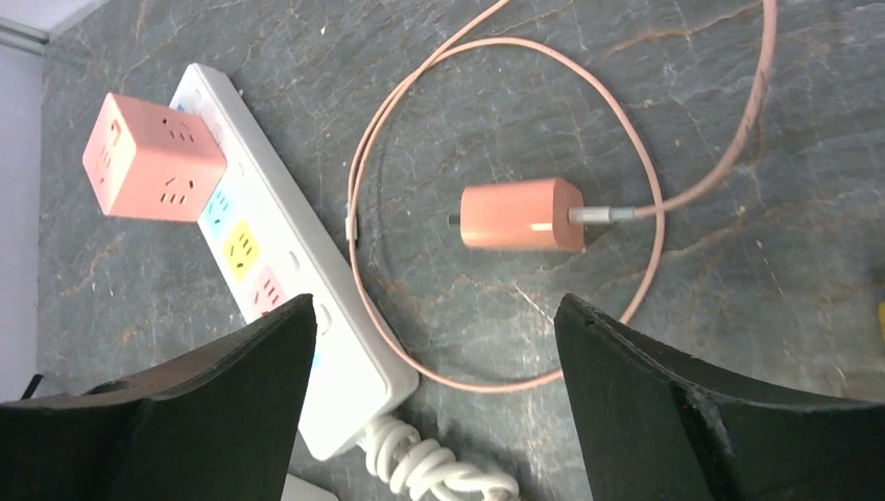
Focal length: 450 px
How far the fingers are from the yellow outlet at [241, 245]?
204 millimetres

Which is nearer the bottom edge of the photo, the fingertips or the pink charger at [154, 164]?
the fingertips

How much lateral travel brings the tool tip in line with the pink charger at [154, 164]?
177 millimetres to the left

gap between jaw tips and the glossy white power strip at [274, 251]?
170 millimetres

